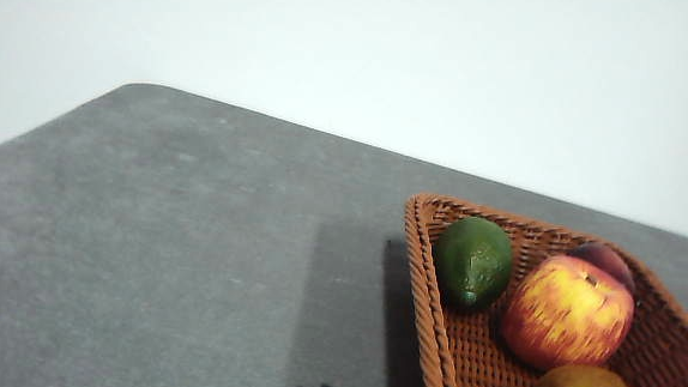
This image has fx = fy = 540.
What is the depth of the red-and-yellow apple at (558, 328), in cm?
34.4
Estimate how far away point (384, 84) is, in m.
0.67
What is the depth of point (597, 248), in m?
0.40
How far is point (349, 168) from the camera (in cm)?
62.8
